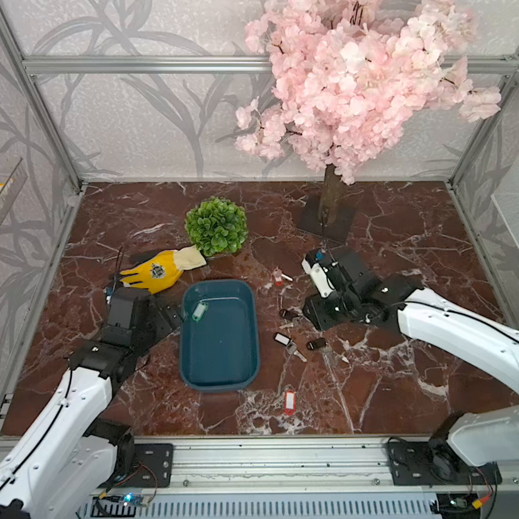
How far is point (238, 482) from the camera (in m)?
0.743
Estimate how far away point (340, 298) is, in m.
0.712
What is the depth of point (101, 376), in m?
0.556
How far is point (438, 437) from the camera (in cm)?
66.1
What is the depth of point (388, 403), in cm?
83.2
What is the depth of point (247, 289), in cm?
92.3
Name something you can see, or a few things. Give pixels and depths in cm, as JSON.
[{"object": "green artificial potted plant", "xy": [217, 225], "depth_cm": 95.5}]
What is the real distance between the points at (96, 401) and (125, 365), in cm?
6.6
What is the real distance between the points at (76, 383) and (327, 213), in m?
0.735
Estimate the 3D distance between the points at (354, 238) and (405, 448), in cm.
50.8
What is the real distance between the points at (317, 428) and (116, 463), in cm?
38.2
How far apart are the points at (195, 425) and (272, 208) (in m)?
0.601
